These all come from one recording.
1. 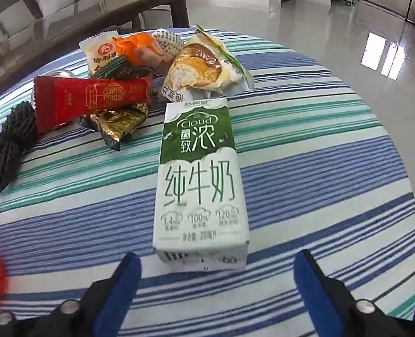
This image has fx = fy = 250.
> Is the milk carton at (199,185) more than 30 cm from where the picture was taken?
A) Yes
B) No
B
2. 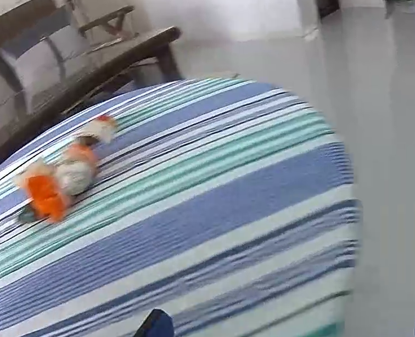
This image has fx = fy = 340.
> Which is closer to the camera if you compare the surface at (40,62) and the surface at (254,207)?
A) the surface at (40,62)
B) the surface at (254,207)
B
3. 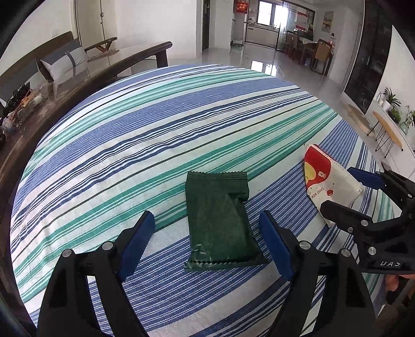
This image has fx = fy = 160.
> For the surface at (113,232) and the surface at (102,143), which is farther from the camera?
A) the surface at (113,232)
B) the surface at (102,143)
B
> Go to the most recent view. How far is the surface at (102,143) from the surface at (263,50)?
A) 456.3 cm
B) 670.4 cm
A
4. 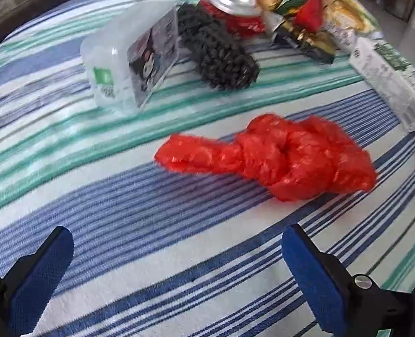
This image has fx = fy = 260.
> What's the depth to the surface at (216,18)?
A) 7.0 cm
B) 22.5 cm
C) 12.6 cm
B
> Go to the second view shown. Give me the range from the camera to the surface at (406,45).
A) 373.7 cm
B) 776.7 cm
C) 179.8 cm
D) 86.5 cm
C
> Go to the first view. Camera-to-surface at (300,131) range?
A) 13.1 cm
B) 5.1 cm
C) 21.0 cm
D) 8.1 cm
C
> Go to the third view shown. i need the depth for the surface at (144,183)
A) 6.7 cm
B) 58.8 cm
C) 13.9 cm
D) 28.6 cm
C
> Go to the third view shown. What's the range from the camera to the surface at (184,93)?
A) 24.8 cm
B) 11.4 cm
A
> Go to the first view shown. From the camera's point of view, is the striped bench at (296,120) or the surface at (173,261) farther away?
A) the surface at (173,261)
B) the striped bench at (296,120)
B
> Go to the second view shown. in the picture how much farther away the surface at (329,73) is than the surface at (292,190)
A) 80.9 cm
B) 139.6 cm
B
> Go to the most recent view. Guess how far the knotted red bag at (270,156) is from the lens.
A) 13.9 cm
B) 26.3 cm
A
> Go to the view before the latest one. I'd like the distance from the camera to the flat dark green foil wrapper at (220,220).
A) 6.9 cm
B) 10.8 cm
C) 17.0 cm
B
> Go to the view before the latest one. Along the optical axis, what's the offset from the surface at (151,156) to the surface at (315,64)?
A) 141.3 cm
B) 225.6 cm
B
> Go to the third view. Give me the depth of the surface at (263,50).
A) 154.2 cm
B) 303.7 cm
B
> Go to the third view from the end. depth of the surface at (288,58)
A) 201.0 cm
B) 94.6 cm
A
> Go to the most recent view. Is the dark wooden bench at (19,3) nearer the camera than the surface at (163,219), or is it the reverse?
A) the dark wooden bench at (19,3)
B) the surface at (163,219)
B
